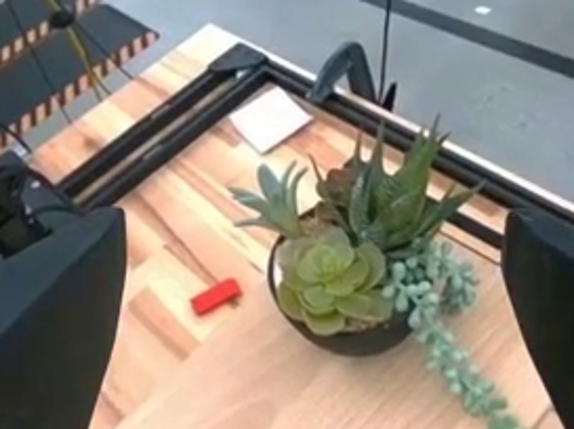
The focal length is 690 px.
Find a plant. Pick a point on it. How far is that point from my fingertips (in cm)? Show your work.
Where the fingertips would meet: pixel (322, 235), depth ≈ 10.9 cm
Plant: pixel (331, 299), depth ≈ 38.8 cm
Ahead = object depth - fingertip depth = 38.8 - 10.9 = 27.9 cm
Right of the fingertips ≈ 3.2 cm
Down from the fingertips ≈ 8.4 cm
Distance = √(ahead² + right² + down²) = √(27.9² + 3.2² + 8.4²) = 29.3 cm
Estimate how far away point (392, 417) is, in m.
0.41
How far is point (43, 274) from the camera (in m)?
0.08
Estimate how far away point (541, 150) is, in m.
1.76
